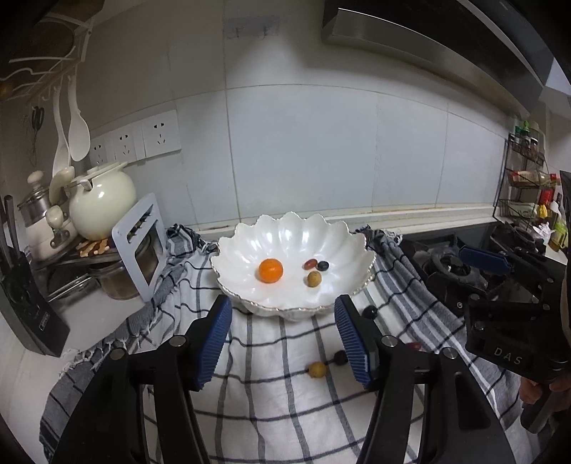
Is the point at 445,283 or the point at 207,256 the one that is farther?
the point at 207,256

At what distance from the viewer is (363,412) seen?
0.193m

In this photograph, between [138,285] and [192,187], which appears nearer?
[138,285]

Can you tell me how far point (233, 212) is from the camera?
1.632 ft

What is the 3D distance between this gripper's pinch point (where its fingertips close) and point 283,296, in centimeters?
24.2

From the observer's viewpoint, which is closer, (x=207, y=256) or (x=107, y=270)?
(x=107, y=270)

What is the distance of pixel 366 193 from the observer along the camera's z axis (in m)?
0.518

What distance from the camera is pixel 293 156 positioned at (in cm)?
44.7

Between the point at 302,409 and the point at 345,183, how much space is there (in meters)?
0.466

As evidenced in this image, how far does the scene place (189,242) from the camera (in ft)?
1.490

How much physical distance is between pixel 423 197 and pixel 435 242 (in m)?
0.202

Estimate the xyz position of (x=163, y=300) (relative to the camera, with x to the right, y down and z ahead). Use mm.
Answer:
(-220, 107, 352)

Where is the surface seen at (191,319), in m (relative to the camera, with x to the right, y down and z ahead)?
(-0.152, 0.128, 0.329)

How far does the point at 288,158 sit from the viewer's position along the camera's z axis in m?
0.448

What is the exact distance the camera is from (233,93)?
1.167 feet

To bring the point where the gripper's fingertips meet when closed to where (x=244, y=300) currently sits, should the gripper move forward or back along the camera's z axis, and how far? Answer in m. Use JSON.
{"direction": "forward", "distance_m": 0.146}

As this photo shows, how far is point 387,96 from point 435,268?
396 millimetres

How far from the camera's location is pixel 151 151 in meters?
0.381

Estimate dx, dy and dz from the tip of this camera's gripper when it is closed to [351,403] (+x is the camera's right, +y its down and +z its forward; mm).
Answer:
(84, 163, 75)

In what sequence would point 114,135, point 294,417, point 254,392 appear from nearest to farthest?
1. point 294,417
2. point 254,392
3. point 114,135

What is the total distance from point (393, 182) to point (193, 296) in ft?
1.781

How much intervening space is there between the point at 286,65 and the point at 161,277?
1.613ft

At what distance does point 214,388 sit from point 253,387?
5.3 cm

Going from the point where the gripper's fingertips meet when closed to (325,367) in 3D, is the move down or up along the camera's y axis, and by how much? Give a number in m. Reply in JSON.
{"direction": "down", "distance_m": 0.124}

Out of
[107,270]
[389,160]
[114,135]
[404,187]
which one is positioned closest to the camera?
[107,270]

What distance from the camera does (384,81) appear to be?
1.199ft

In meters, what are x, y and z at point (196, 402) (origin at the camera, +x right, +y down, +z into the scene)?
(-0.110, 0.204, 0.210)
